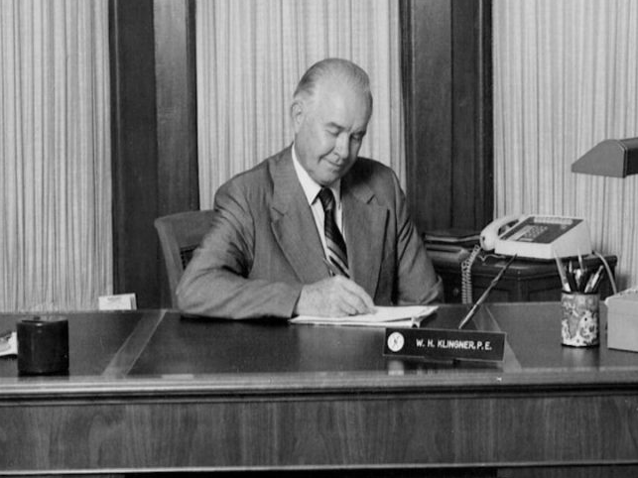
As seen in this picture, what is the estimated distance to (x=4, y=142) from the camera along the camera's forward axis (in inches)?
183

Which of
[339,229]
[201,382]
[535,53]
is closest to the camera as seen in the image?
[201,382]

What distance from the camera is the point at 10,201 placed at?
15.4 feet

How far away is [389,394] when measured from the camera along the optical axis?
250 cm

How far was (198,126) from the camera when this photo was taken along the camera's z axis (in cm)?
468

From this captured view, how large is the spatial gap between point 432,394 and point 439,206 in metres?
2.27

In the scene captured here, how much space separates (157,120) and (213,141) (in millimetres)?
223

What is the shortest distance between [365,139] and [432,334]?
2.21 m

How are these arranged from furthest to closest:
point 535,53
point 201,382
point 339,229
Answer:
point 535,53
point 339,229
point 201,382

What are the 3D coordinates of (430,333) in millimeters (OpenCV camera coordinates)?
(234, 199, 2607)

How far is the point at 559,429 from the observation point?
2.51 meters

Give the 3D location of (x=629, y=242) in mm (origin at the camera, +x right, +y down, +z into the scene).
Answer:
(1182, 13, 4709)

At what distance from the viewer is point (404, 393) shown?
250 centimetres

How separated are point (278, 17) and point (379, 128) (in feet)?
1.84

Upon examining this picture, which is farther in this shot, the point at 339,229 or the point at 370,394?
the point at 339,229

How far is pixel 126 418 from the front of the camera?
8.23 ft

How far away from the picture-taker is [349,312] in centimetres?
305

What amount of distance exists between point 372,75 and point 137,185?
3.20 feet

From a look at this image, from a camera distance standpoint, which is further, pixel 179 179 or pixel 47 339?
pixel 179 179

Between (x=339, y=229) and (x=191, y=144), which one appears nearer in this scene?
(x=339, y=229)

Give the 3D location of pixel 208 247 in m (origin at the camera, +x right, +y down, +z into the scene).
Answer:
(-0.30, 0.02, 3.38)

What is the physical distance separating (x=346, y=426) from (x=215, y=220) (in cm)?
114

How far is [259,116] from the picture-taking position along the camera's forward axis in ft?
15.3
